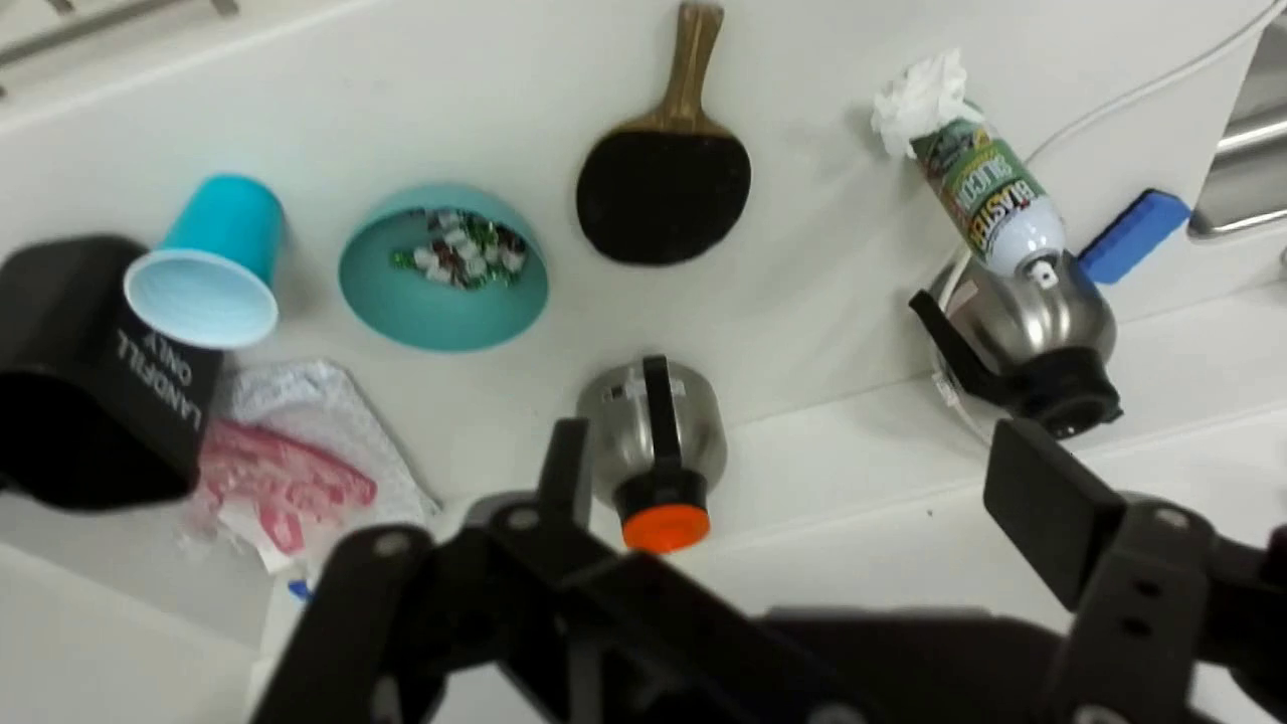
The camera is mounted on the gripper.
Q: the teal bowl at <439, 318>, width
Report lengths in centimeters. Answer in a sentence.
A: The breadth of the teal bowl at <439, 318> is about 16.2 cm.
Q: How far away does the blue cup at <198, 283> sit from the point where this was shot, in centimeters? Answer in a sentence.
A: In this image, the depth of the blue cup at <198, 283> is roughly 50.0 cm.
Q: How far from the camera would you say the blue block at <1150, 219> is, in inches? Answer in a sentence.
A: In camera coordinates, the blue block at <1150, 219> has a depth of 26.9 in.
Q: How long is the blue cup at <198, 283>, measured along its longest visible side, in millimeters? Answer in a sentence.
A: The longest visible dimension of the blue cup at <198, 283> is 123 mm.
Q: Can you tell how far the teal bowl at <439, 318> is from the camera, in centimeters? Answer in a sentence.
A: The range from the camera to the teal bowl at <439, 318> is 66.4 cm.
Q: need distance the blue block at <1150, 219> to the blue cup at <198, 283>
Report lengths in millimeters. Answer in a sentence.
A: The distance separating the blue block at <1150, 219> and the blue cup at <198, 283> is roughly 795 mm.
